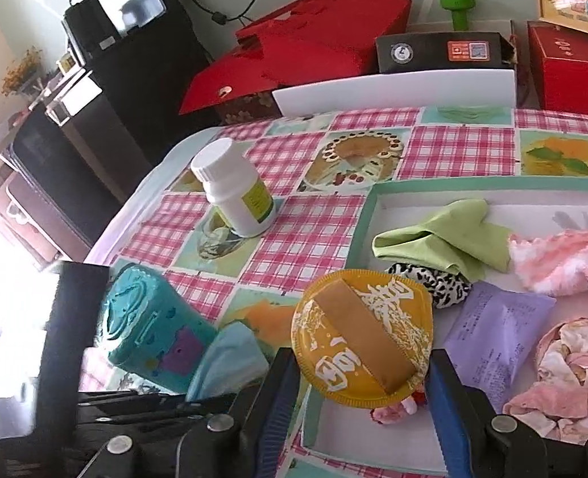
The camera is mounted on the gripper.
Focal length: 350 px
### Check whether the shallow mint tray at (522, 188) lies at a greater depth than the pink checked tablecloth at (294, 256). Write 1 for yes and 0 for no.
0

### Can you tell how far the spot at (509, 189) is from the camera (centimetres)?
25.1 cm or so.

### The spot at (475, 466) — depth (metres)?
The depth is 0.056 m.

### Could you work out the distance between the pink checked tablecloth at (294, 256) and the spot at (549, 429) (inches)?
That's roughly 10.1 in.

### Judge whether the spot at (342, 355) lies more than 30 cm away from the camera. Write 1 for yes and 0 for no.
0

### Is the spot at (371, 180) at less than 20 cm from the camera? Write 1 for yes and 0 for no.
0

